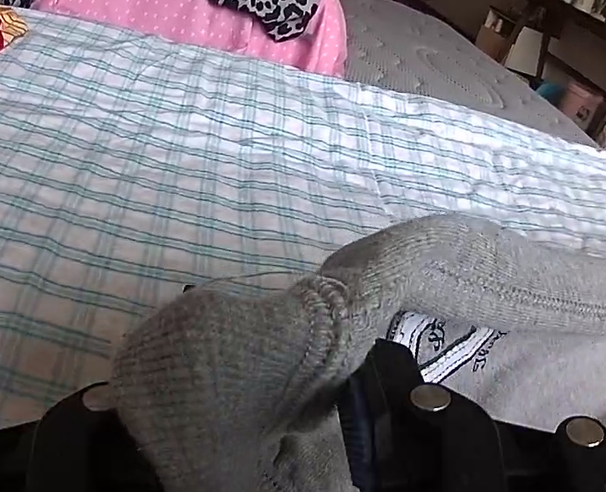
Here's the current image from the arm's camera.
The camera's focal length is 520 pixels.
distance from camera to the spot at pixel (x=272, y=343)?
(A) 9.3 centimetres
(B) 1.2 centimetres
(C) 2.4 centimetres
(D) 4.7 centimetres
A
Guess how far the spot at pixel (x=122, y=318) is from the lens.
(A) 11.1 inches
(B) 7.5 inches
A
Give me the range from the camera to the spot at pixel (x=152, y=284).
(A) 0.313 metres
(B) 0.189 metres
A
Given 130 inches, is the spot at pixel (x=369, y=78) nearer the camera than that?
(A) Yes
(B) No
A
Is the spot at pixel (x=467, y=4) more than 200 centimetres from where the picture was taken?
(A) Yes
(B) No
A
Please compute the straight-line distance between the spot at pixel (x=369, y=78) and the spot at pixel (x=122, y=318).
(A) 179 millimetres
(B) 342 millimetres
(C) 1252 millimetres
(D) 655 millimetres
C
